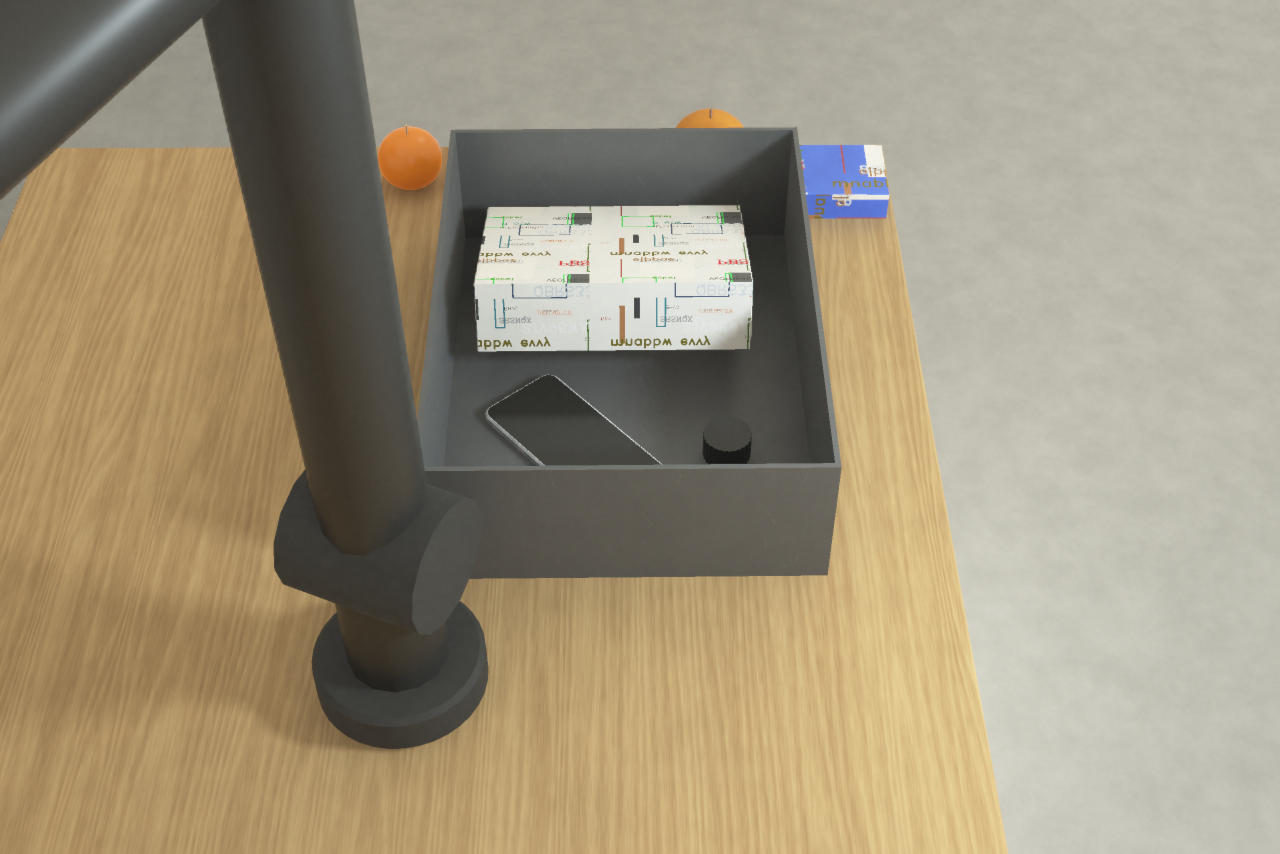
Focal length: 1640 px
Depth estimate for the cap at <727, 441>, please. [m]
1.29
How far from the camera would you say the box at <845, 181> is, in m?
1.52
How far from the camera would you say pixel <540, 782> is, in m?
1.11
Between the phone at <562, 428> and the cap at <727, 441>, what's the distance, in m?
0.14
